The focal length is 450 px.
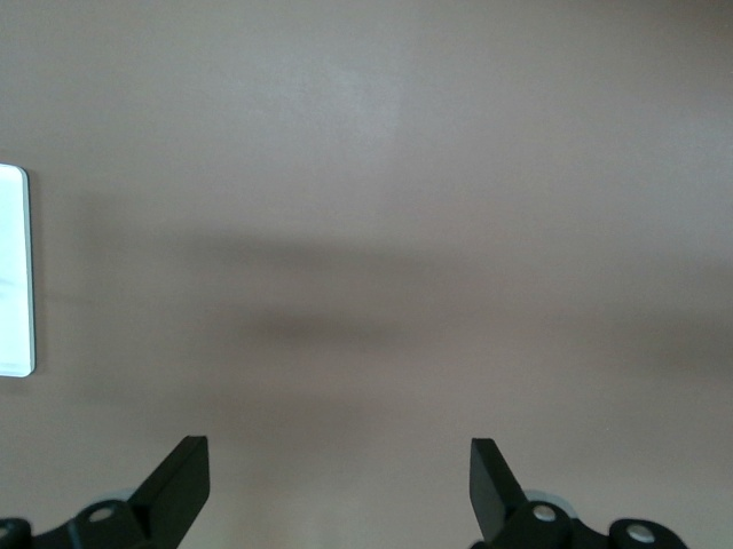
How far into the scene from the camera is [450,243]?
53.0 cm

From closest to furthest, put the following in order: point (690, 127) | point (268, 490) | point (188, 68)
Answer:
point (188, 68) → point (690, 127) → point (268, 490)

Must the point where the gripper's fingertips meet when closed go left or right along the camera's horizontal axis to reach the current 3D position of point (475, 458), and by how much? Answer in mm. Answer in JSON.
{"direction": "right", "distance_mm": 44}

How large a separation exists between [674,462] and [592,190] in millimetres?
435

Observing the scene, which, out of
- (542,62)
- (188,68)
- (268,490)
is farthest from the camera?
(268,490)

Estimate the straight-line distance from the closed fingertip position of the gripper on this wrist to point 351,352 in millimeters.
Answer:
391

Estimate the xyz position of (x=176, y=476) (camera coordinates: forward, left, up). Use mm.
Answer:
(125, 55, -56)

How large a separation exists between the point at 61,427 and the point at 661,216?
788 millimetres

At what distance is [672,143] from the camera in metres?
0.525

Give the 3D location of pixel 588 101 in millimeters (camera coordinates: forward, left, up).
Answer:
(502, -249, 204)

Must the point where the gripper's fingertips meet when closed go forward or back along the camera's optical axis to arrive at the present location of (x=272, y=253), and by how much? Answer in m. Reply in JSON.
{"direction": "forward", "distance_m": 0.349}

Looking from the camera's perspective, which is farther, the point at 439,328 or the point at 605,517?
the point at 605,517

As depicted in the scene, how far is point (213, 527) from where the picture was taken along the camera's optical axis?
0.601 metres

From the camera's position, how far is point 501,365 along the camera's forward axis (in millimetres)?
579

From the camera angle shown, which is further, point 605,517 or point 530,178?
point 605,517

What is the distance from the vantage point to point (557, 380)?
594mm

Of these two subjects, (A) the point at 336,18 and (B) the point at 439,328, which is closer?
(A) the point at 336,18

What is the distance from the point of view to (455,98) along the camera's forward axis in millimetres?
488

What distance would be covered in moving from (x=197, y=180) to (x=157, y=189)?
0.147ft

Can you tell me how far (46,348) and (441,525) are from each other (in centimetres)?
56.9

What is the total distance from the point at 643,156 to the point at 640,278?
0.504ft

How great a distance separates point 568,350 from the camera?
58.3 centimetres

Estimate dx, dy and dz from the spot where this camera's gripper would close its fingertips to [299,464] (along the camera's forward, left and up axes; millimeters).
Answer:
(425, 84, -185)

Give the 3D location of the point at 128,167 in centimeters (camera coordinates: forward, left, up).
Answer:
(47.4, 26.0, 12.1)

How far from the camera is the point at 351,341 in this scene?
0.550m

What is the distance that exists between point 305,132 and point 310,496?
0.474 metres

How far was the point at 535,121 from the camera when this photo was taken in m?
0.503
